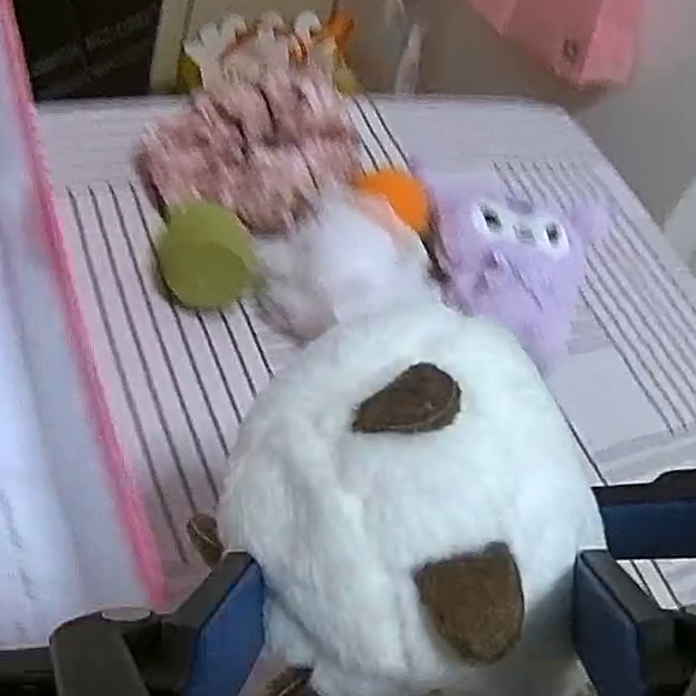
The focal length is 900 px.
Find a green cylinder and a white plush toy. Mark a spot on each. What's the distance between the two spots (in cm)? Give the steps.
Green cylinder: pixel (206, 257), depth ≈ 35.6 cm
White plush toy: pixel (386, 510), depth ≈ 14.8 cm
Difference in the image plane ≈ 10.3 cm
Depth difference = 35.6 - 14.8 = 20.8 cm
Total distance = sqrt(difference in the image plane^2 + depth difference^2) = sqrt(10.3^2 + 20.8^2) = 23.2 cm
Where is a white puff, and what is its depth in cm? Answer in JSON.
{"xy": [332, 271], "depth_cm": 34.7}
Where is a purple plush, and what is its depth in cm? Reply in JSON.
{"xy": [512, 257], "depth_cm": 41.4}
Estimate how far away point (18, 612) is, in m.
0.264
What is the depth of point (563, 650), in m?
0.149
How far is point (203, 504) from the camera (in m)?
0.319
